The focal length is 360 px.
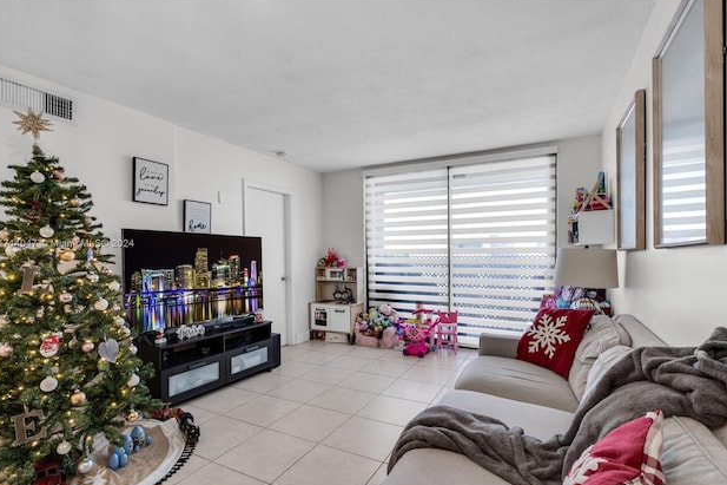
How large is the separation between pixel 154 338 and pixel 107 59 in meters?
2.11

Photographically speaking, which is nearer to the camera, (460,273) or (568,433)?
(568,433)

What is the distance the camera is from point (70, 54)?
2.25 meters

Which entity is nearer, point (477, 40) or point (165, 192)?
point (477, 40)

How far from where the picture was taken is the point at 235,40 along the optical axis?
211 centimetres

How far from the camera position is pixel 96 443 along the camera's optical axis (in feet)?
7.56

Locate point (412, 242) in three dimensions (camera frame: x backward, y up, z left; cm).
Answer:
(-501, 0, -69)

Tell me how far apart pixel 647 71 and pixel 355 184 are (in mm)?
3786

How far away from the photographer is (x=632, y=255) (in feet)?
7.60

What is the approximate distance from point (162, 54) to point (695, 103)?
2764 millimetres

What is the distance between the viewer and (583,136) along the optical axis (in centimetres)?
400

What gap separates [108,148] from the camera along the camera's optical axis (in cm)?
294

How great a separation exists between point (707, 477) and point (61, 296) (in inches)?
105

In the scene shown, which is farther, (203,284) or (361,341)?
(361,341)

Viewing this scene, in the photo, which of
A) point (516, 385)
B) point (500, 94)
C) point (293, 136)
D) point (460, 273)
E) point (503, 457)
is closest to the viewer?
point (503, 457)

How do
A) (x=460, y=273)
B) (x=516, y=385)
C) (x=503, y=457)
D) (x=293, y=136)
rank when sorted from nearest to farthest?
(x=503, y=457) < (x=516, y=385) < (x=293, y=136) < (x=460, y=273)

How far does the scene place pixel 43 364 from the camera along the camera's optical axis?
187cm

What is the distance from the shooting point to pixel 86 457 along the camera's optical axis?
6.64 feet

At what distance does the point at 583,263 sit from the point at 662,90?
1135 mm

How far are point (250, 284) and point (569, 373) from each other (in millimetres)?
3039

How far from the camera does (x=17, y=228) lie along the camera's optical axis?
1894mm

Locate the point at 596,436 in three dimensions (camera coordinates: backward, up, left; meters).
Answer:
(-1.16, -0.63, -0.75)

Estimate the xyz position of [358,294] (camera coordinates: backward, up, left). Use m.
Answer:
(-5.24, -0.76, 0.07)
